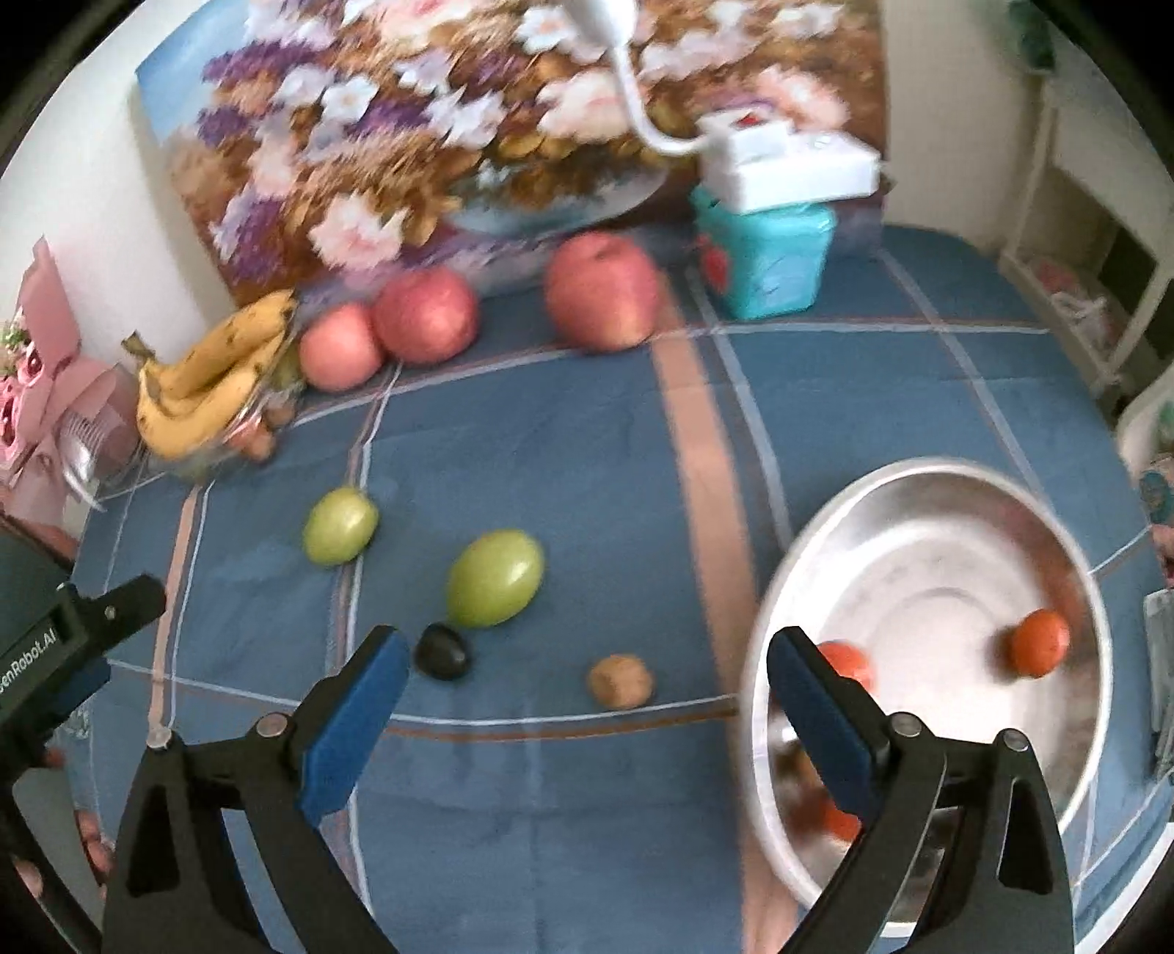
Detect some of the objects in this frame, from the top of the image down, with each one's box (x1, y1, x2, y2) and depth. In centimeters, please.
- white power strip: [699, 107, 880, 214]; 18.8 cm
- teal plastic container: [691, 186, 836, 321]; 24.0 cm
- red apple: [545, 232, 662, 352]; 24.5 cm
- red apple: [374, 266, 478, 365]; 27.5 cm
- red apple: [299, 302, 385, 393]; 28.9 cm
- green fruit: [270, 343, 304, 392]; 30.0 cm
- green fruit: [303, 487, 379, 567]; 22.8 cm
- green fruit: [447, 530, 544, 627]; 19.5 cm
- black oval fruit: [414, 623, 472, 681]; 19.6 cm
- small orange tomato: [818, 641, 875, 692]; 15.2 cm
- small orange tomato: [821, 796, 862, 843]; 12.5 cm

